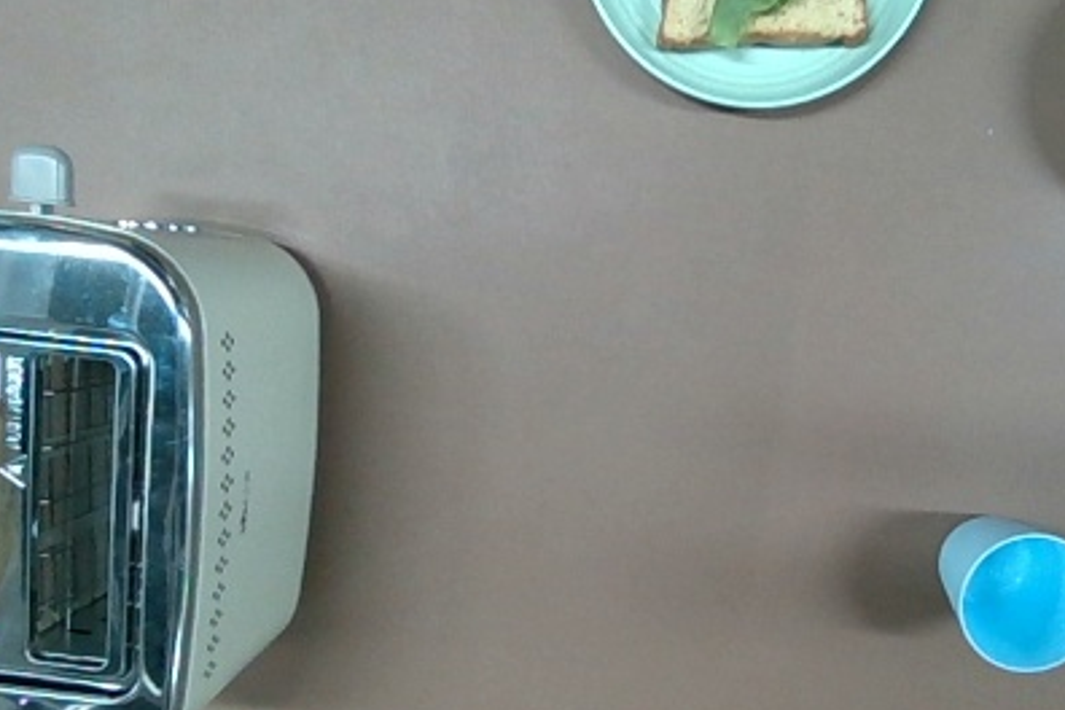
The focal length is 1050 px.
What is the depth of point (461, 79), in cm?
59.8
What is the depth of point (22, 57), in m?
0.598
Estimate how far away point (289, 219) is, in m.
0.611
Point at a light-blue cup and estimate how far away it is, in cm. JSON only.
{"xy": [1023, 590], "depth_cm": 60.9}
